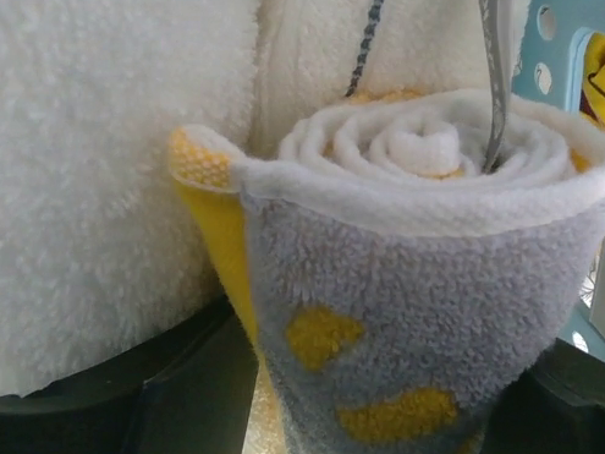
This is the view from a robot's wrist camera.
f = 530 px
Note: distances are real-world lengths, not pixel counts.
Q: Length of the straight line joining pixel (x=484, y=191) and pixel (x=257, y=61)? A rough figure will do.
A: 2 in
Q: What distance is pixel (x=125, y=280) from the camera at? A rough figure will do.
A: 4 in
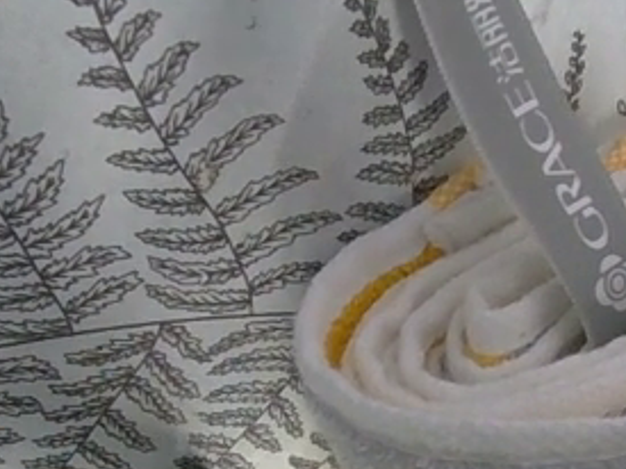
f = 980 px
Q: Length of the straight line joining pixel (x=149, y=196) and pixel (x=479, y=322)? A rough figure will do.
A: 2 in
Q: What distance is pixel (x=363, y=126) from the camera at? A rough figure will do.
A: 5 in
